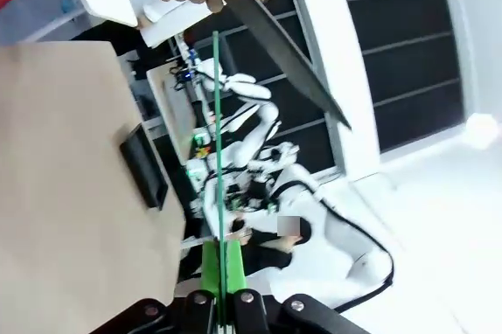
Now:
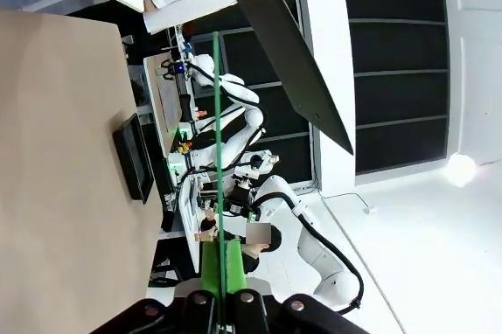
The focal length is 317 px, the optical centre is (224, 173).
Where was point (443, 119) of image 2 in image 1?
[457, 82]
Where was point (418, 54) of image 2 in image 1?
[420, 22]
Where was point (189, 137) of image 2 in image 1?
[206, 142]
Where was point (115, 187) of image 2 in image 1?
[128, 198]
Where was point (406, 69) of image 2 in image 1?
[411, 39]
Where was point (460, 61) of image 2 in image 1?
[462, 22]
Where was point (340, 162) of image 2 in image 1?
[361, 143]
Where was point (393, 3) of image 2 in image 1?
out of view
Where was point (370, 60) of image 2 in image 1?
[375, 36]
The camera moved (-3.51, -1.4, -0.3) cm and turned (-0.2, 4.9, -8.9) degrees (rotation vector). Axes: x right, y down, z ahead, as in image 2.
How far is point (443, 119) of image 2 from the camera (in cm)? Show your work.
In image 1: (457, 82)
Lens distortion: too large to triangulate
Depth by eye ≈ 507.0 cm
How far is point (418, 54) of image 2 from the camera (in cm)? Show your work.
In image 1: (420, 22)
Lens distortion: too large to triangulate
Depth by eye ≈ 453.3 cm
